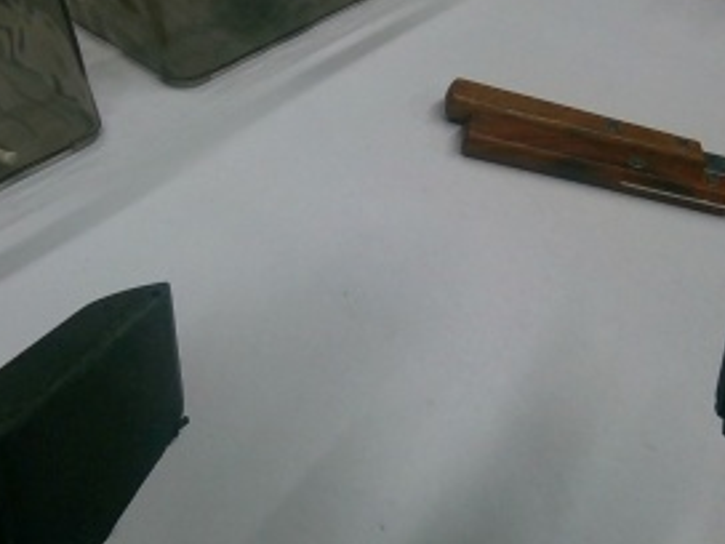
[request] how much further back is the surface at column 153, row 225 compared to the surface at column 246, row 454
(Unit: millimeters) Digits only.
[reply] 41
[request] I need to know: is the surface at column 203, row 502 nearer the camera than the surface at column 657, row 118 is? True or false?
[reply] true
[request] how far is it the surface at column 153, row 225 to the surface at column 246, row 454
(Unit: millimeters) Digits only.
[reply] 78
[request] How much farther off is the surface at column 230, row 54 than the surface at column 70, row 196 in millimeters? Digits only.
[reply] 42
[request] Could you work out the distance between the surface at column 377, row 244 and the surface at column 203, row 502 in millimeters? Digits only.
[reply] 86
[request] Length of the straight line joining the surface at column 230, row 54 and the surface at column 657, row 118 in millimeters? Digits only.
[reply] 175
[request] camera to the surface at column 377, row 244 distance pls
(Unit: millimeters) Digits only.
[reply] 178
